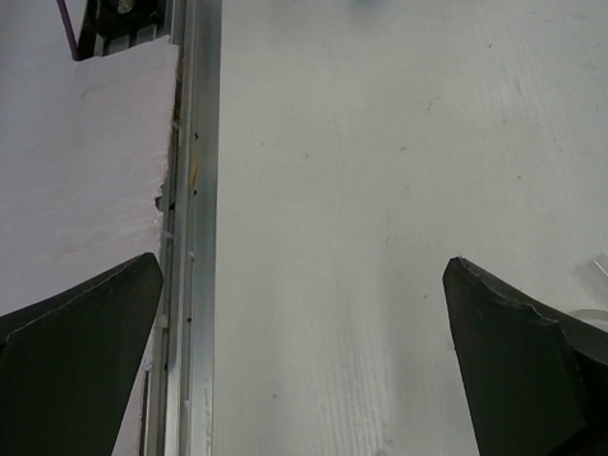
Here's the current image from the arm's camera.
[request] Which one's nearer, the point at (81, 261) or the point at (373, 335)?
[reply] the point at (373, 335)
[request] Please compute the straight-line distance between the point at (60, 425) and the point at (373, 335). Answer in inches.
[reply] 8.0 in
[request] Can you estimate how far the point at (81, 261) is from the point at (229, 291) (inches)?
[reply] 5.2 in
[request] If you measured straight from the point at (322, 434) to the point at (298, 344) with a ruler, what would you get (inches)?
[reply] 2.0 in
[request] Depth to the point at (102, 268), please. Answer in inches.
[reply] 14.5 in
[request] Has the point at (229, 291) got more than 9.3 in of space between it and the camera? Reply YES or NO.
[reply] YES
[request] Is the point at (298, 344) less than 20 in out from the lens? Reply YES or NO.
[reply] YES
